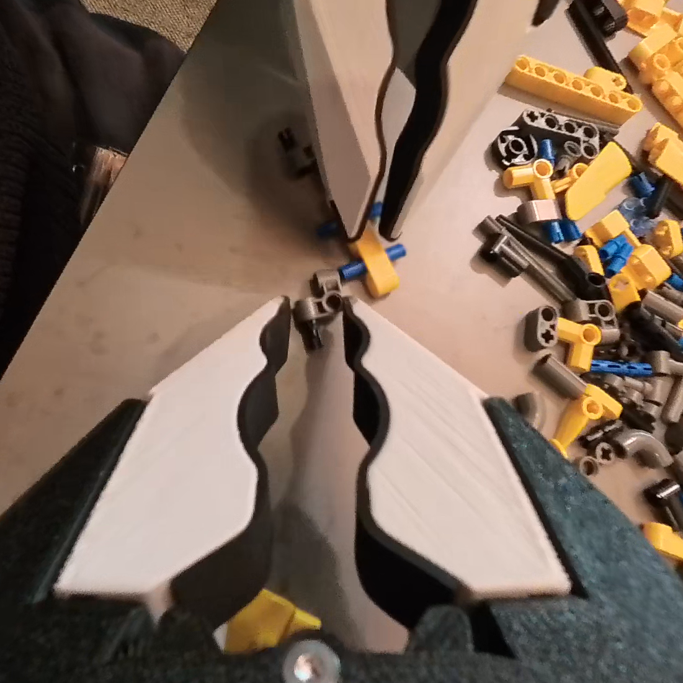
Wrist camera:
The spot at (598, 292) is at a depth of 7 inches.
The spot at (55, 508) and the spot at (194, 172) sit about 5 inches from each other.
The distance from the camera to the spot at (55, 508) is 3 inches.
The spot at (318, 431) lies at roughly 6 inches from the camera.
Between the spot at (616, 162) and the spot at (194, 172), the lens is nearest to the spot at (194, 172).
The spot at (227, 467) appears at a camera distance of 3 inches.
